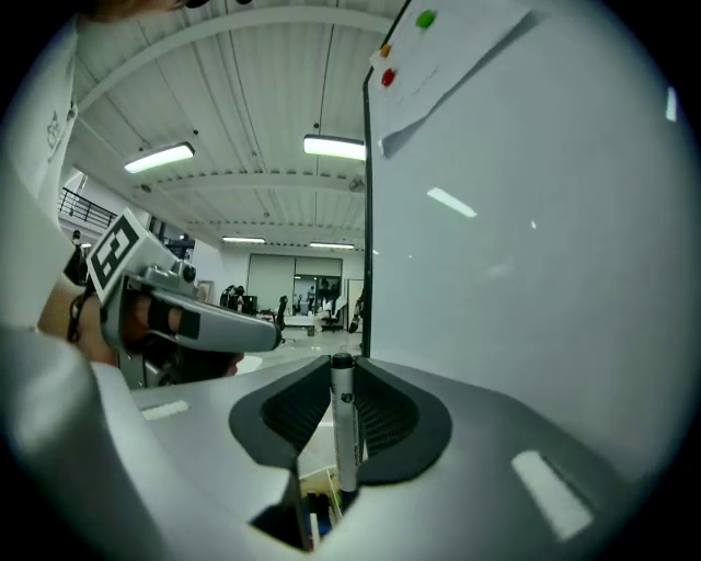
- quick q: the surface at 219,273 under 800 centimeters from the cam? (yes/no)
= Yes
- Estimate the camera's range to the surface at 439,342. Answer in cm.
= 9.8
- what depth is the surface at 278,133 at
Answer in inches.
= 55.1
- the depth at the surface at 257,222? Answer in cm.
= 372.3
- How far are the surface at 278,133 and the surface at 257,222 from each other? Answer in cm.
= 276.6
